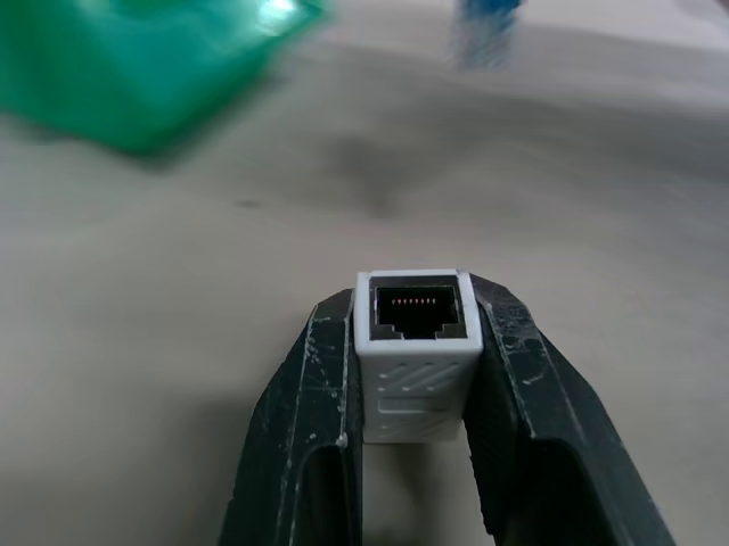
the white coupler camera range ... 71mm.
the point at 373,174 distance from viewpoint ... 156mm.
